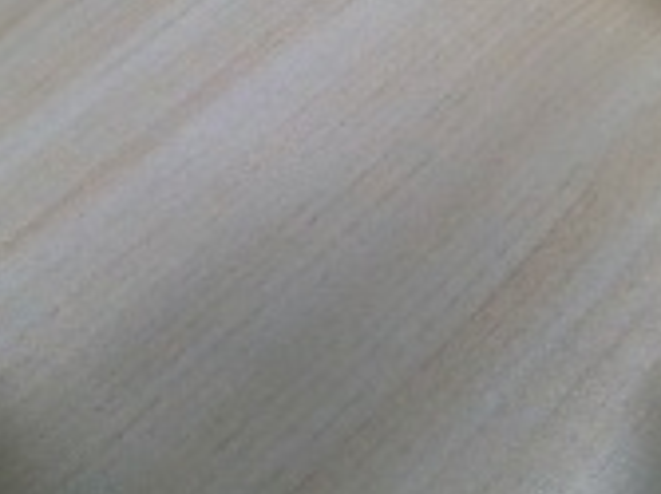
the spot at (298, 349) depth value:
4.1 inches
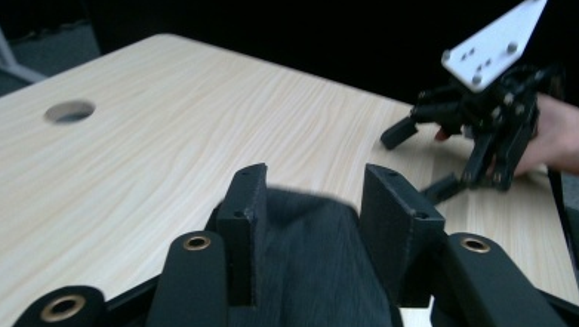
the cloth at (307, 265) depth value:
9.6 inches
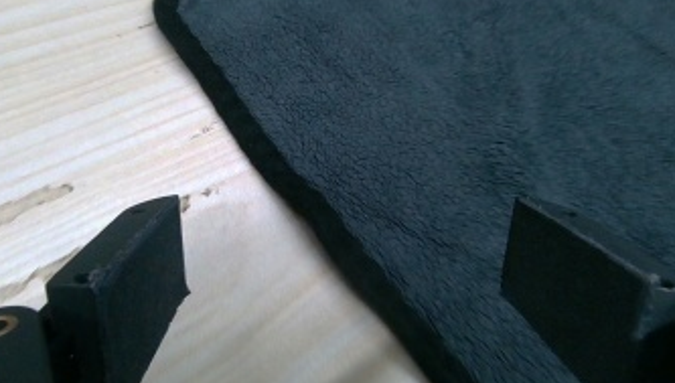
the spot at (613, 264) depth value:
2.9 inches
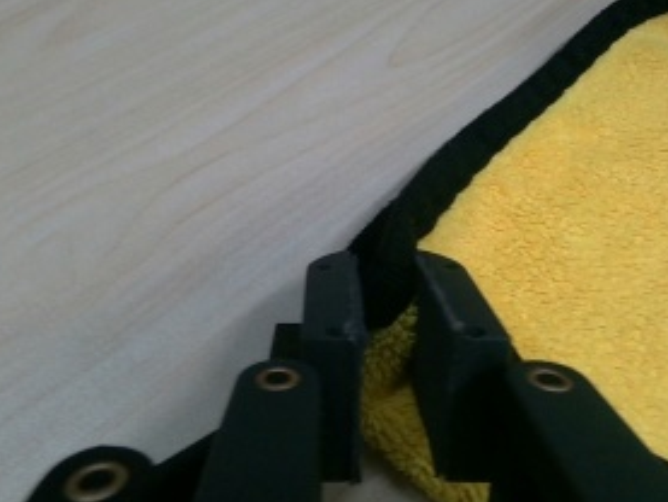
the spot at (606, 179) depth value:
4.9 inches
